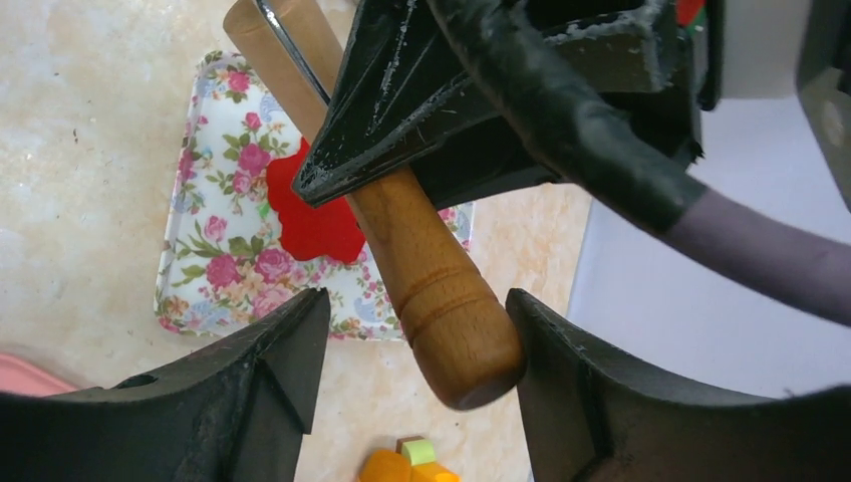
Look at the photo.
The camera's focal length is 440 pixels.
<question>If the arm picks up the pale wooden rolling pin and sets it down on the red dough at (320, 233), is its sideways motion in the image leftward?</question>
<answer>Yes</answer>
<question>Dragging a cursor across the photo from the right edge to the left edge, which would it pass first, the red dough or the pale wooden rolling pin?</question>
<answer>The pale wooden rolling pin</answer>
<question>In a re-render with exponential distance fog, which would show weaker contrast, the pale wooden rolling pin or the red dough?</question>
<answer>The red dough</answer>
<question>Reading the image line by line, starting at the top like a page of text, which of the pale wooden rolling pin or the red dough comes earlier?</question>
<answer>The red dough</answer>
